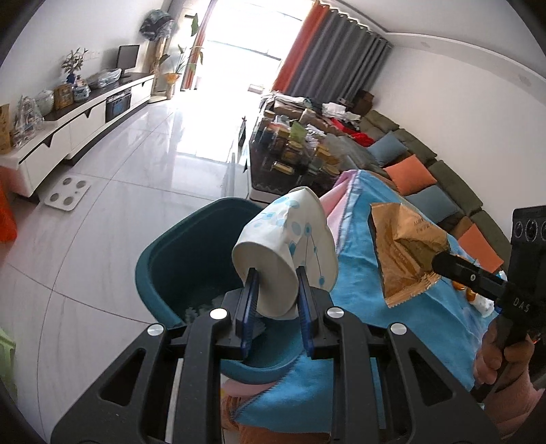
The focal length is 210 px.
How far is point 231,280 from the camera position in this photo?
35.3 cm

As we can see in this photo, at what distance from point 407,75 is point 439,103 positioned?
900 millimetres

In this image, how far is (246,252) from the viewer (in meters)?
0.11

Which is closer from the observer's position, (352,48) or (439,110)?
(439,110)

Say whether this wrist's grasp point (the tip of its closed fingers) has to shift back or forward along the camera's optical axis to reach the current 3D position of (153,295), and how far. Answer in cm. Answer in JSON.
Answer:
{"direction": "forward", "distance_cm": 2.5}

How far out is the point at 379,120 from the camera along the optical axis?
2456 mm

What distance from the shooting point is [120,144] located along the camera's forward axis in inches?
51.01

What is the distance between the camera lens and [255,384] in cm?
13.8

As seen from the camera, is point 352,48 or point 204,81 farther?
point 204,81

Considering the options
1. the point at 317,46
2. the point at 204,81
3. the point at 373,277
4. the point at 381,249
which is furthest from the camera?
the point at 204,81

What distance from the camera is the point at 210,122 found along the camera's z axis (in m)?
2.17

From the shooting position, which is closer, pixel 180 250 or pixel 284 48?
pixel 180 250

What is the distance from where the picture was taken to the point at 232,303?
0.289ft

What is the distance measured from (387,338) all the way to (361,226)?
227 mm

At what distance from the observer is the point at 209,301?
1.085ft

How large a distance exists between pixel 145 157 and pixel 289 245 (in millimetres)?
1623

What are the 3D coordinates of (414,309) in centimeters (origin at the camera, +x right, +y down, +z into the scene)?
(16.0, 10.5, 18.9)

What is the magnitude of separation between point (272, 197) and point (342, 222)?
0.60 m

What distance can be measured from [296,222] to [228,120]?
264.1 centimetres

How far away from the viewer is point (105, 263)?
0.69 m

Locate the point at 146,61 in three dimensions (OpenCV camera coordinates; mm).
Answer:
(-1730, -2085, 1771)

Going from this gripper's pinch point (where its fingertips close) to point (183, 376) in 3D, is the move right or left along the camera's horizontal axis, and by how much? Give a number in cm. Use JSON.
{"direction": "left", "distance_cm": 2.8}

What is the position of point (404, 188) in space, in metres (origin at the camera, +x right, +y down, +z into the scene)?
(1.187, -0.289, 1.669)

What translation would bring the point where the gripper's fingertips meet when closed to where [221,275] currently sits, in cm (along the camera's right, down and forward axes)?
(-9.5, 6.2, 21.6)

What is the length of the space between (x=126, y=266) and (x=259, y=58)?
3.75 m

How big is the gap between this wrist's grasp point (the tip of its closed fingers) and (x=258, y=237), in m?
0.03

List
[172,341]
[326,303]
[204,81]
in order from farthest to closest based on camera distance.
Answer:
[204,81]
[326,303]
[172,341]
